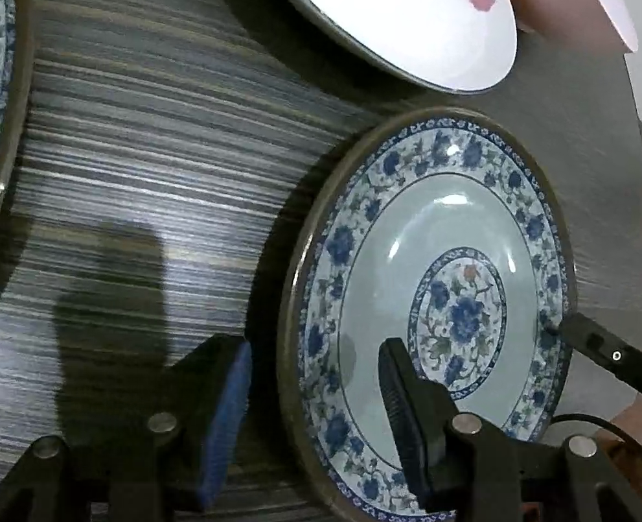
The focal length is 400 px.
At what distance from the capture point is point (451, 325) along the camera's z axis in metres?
0.171

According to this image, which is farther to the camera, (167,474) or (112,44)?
(112,44)

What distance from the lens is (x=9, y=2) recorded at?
70 mm

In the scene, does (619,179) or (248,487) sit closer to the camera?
(248,487)

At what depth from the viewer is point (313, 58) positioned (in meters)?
0.150

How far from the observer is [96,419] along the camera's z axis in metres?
0.106

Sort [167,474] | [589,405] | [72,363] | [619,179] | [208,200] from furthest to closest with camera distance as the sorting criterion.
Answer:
1. [619,179]
2. [589,405]
3. [208,200]
4. [72,363]
5. [167,474]

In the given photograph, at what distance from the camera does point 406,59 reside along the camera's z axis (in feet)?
0.526

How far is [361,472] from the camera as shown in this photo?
0.137 m

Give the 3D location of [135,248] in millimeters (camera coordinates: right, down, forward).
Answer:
(-57, -3, 115)

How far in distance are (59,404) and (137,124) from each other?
0.094 metres

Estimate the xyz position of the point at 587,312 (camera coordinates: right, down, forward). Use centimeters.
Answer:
(21.8, 4.5, 27.5)

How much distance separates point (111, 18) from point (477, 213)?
0.578ft

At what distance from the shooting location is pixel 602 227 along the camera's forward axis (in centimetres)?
29.9

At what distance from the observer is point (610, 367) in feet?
0.554

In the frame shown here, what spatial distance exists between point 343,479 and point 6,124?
0.153 metres

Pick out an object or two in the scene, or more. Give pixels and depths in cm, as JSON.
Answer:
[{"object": "blue-and-white flowered plate", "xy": [457, 285], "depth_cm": 17.3}, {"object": "dark striped table", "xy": [159, 116], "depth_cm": 11.9}]

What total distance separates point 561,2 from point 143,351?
271 millimetres
